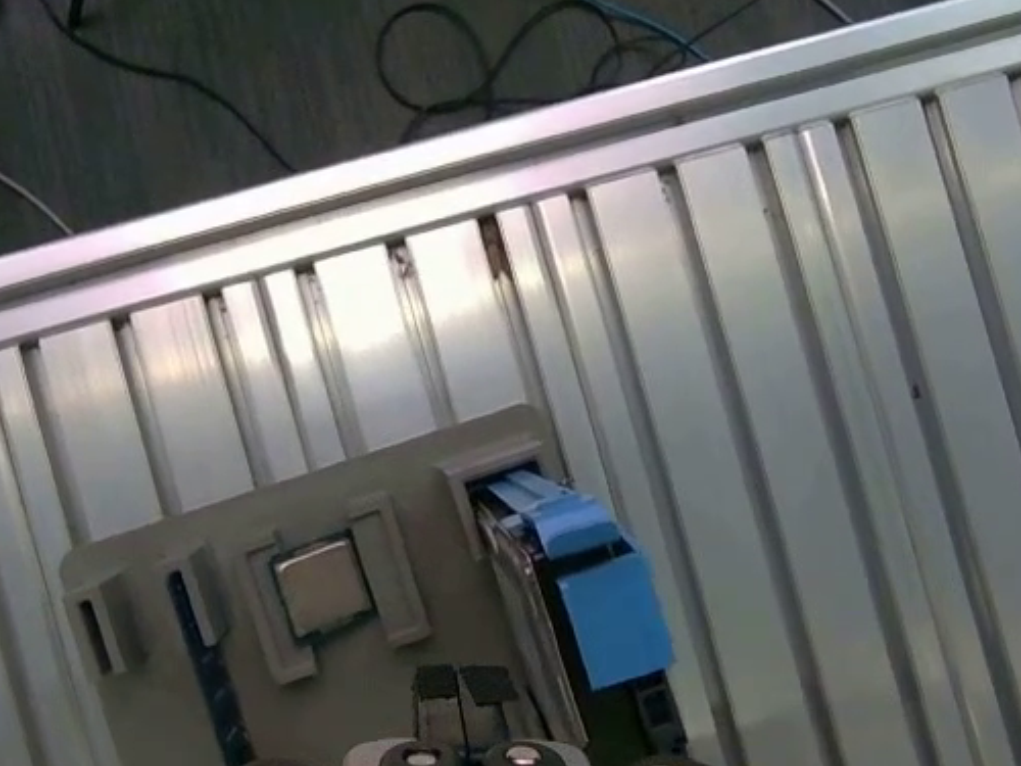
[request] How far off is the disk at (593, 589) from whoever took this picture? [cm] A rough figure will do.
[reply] Depth: 18 cm.
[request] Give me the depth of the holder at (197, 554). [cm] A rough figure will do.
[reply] 32 cm, roughly.
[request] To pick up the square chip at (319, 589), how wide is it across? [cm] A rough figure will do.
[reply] About 3 cm, judging by the image.
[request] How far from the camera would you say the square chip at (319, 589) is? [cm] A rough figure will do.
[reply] About 32 cm from the camera.
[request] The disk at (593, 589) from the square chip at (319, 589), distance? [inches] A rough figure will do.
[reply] Approximately 6 in.
